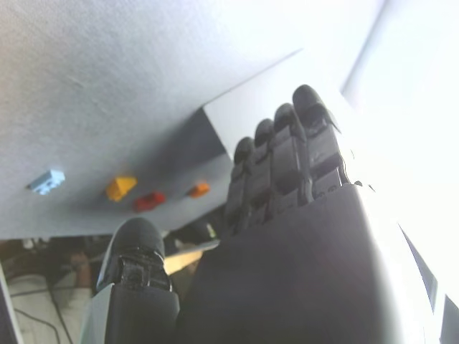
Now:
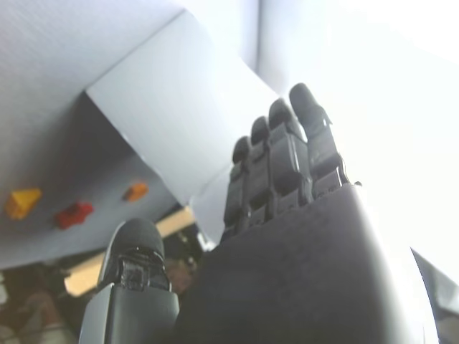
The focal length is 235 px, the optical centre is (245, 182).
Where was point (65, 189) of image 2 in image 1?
[152, 181]
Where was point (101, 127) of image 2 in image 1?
[200, 136]
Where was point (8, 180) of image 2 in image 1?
[118, 169]
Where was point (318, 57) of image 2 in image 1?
[413, 102]
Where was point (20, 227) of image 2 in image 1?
[108, 206]
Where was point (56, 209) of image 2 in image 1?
[138, 196]
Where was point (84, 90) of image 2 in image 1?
[201, 106]
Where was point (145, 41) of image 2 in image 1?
[263, 72]
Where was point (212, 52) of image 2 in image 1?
[323, 91]
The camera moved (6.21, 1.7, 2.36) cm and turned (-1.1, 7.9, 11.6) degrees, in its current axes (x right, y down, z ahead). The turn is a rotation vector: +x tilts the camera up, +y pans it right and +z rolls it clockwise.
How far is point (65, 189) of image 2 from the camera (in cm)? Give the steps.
In image 1: (152, 181)
Lens distortion: small
With the camera's turn undone = (152, 181) rotated by (1.1, -7.9, -11.6) degrees = (114, 200)
Shift in x = 114 - 65 = 49 px
Pixels from centre = 114 - 245 = -131 px
Depth = (focal length · move right - pixels from centre · move ahead) / shift = (235 · 6.21 - (-131) · 2.36) / 49 = (1459.35 - (-309.16)) / 49 = 1768.51 / 49 = 36.1 cm
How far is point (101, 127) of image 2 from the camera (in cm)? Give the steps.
In image 1: (200, 136)
Lens distortion: small
With the camera's turn undone = (200, 136) rotated by (1.1, -7.9, -11.6) degrees = (156, 143)
Shift in x = 156 - 101 = 55 px
Pixels from centre = 156 - 245 = -89 px
Depth = (focal length · move right - pixels from centre · move ahead) / shift = (235 · 6.21 - (-89) · 2.36) / 55 = (1459.35 - (-210.04)) / 55 = 1669.39 / 55 = 30.4 cm
